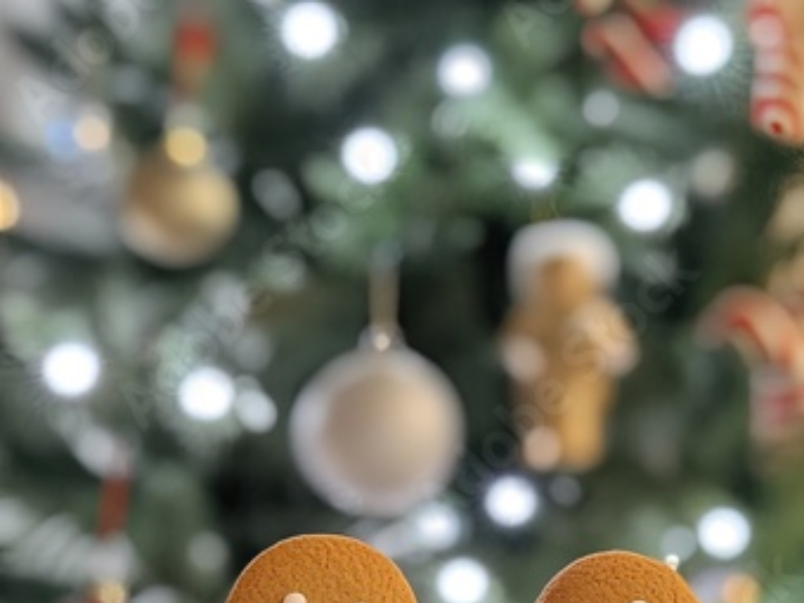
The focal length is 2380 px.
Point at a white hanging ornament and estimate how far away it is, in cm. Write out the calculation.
Pixel: (377, 424)
Endpoints: (367, 514), (393, 280)
Span in the image = √((393 − 367)² + (514 − 280)²) = 235 px
True span ≈ 8.3 cm
Depth = focal length × true span ÷ span in the image = 2380 × 8.3 ÷ 235 = 84.1 cm
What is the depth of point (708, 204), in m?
0.918
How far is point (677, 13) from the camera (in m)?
0.902
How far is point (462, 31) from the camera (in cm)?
88.6
